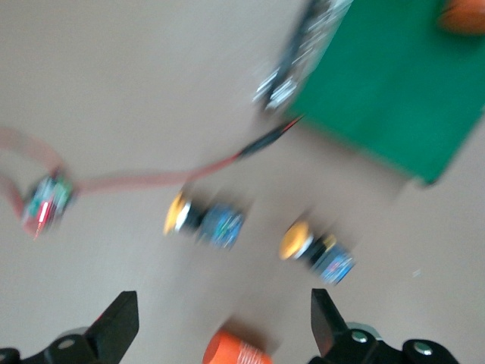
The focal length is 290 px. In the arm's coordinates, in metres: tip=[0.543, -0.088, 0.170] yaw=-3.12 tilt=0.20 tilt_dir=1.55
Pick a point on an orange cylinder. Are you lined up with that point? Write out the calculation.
Orange cylinder: pixel (226, 349)
Where the gripper would land: (236, 195)
Error right in the image ≈ -0.018 m
Error up in the image ≈ -0.187 m
Image right, in the arm's axes = (cos(yaw), sin(yaw)) = (cos(-3.12), sin(-3.12)) = (-1.000, -0.022)
Image up, in the arm's axes = (-sin(yaw), cos(yaw)) = (0.022, -1.000)
Move = error right · image right + error up · image up = -0.018 · (-1.000, -0.022) + (-0.187) · (0.022, -1.000) = (0.014, 0.187) m
Target = tip + move = (0.543, -0.088) + (0.014, 0.187) = (0.557, 0.099) m
Length of the move = √(0.014² + 0.187²) = 0.188 m
Lined up (within 0.02 m)? 0.188 ≥ 0.02, so no
